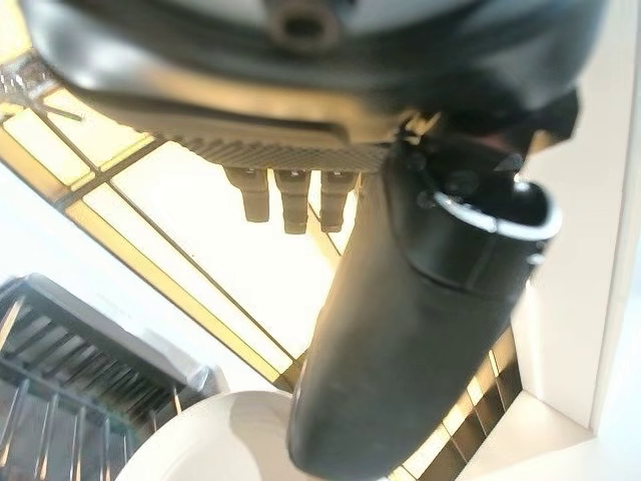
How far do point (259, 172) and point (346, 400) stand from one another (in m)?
0.08

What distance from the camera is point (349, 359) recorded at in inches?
2.64

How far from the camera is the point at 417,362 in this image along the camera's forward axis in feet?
0.20

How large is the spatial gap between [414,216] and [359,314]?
0.079 feet

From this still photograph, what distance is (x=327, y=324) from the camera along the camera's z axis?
7.0 cm

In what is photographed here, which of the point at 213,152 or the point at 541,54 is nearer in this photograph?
the point at 541,54

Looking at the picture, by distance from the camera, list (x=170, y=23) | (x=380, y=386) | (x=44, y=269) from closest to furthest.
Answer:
(x=170, y=23)
(x=380, y=386)
(x=44, y=269)

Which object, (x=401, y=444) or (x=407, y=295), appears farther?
(x=401, y=444)

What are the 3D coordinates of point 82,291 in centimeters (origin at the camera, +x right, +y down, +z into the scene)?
(-27.2, 3.7, 33.3)

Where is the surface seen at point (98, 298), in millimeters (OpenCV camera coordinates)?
(-264, 46, 346)

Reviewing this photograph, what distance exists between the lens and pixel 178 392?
1.293 ft

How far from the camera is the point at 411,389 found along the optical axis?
68mm

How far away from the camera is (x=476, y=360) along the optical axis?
6.2 cm

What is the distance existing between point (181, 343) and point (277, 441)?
20.2cm

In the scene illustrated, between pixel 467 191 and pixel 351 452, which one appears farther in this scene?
pixel 351 452

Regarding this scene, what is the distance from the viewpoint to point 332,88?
0.05 m

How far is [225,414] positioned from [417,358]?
13.20 inches

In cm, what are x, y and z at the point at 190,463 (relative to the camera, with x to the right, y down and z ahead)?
(-13.5, 19.5, 29.3)

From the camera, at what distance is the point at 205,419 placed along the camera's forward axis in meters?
0.33

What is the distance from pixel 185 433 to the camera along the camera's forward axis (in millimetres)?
312

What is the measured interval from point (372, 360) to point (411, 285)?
22mm

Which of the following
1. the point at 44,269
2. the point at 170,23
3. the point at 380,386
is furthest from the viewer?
the point at 44,269
